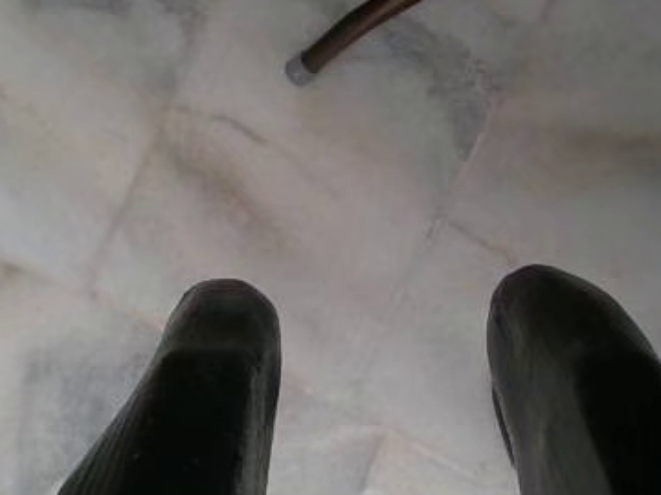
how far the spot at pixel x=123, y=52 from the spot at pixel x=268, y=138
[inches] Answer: 6.8 inches
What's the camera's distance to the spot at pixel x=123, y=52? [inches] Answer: 28.9 inches
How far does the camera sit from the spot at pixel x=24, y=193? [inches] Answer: 29.0 inches
